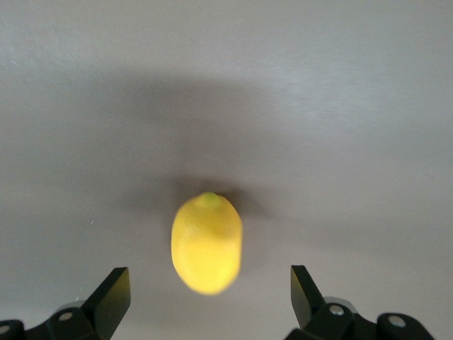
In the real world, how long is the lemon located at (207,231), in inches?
3.3 in
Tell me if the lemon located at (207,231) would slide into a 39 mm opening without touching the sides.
No
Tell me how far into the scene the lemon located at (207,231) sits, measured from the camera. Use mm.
212 mm
